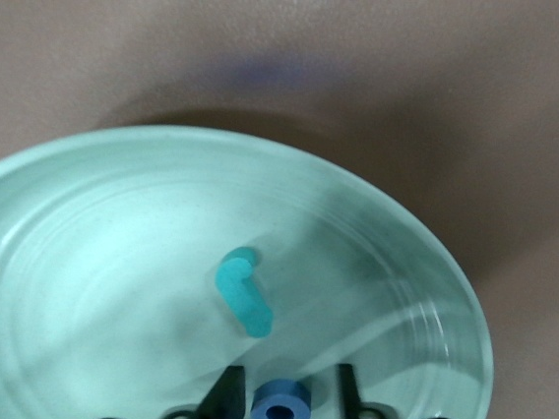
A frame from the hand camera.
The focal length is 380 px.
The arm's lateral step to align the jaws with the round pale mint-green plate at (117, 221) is 50 millimeters left.
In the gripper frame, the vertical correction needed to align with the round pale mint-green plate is 72 millimeters up.
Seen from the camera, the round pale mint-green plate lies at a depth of 117 millimeters.
